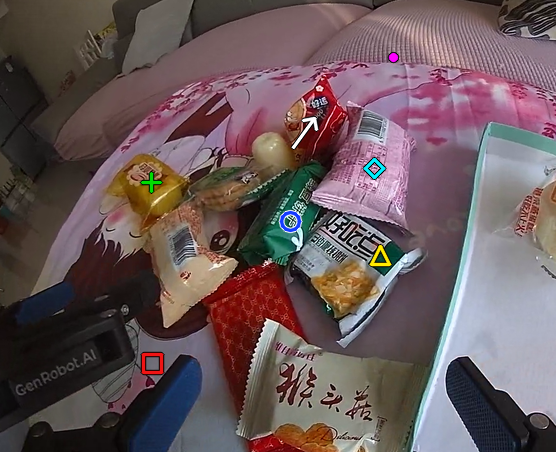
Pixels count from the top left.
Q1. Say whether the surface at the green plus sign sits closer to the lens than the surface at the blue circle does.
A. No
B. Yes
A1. A.

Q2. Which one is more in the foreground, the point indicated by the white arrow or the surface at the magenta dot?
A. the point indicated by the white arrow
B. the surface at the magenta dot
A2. A.

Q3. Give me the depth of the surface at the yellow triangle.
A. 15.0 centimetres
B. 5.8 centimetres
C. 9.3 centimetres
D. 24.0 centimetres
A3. A.

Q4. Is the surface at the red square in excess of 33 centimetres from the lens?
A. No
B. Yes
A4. A.

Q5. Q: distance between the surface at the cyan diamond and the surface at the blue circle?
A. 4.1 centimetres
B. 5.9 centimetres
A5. B.

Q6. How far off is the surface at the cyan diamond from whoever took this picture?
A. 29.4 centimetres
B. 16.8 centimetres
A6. B.

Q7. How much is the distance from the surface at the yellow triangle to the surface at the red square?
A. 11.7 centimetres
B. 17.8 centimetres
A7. B.

